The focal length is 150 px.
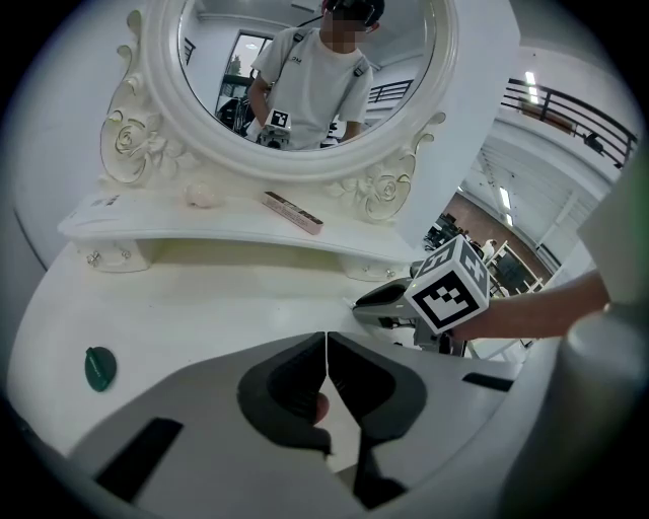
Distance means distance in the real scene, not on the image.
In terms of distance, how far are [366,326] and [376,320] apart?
4.6cm

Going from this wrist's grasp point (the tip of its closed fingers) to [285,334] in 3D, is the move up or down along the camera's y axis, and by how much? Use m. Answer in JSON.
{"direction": "down", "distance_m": 0.052}

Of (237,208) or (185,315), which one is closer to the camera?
(185,315)

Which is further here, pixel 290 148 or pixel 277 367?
pixel 290 148

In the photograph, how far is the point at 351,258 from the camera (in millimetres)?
327

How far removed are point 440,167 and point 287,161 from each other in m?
0.45

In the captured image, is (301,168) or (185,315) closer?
(185,315)

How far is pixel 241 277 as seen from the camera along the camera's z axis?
0.789 ft

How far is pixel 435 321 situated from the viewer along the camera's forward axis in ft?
0.45

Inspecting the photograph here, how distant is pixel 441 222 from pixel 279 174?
507.5 cm

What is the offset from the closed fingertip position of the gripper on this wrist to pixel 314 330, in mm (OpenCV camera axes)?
(-22, 56, 109)

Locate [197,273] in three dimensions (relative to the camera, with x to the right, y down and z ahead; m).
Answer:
(-0.208, 0.023, 0.209)

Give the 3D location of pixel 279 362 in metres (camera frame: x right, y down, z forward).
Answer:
(-0.022, 0.051, 0.065)

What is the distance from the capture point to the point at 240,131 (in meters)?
0.19

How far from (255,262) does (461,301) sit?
1.022ft

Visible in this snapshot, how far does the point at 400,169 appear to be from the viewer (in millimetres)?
299

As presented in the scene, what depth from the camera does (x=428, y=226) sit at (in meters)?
0.55

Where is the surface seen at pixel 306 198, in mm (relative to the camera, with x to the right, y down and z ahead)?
(-35, -123, 296)

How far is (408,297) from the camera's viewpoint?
15.1 cm

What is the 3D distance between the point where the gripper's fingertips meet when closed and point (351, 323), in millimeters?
158

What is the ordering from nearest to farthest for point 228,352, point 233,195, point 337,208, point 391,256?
point 228,352 → point 233,195 → point 391,256 → point 337,208

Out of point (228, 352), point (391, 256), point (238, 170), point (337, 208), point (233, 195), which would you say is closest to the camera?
point (228, 352)

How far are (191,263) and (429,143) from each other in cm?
54.0

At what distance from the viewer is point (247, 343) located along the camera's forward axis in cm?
17.0

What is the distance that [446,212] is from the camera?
3.92m

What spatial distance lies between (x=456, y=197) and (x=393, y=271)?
5.43 metres

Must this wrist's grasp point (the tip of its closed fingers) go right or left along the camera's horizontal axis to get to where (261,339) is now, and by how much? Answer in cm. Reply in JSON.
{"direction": "left", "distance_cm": 9.1}
